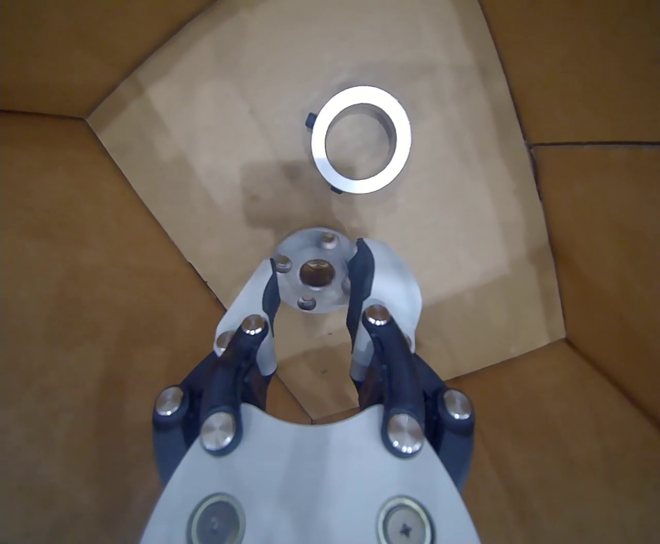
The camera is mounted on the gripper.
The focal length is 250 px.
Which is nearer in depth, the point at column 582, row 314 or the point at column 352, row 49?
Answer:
point at column 352, row 49
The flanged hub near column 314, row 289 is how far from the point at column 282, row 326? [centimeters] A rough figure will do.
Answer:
7
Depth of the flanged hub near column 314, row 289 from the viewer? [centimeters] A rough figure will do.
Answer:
13
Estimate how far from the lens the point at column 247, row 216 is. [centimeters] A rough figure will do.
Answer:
15
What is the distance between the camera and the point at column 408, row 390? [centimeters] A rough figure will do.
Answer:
6
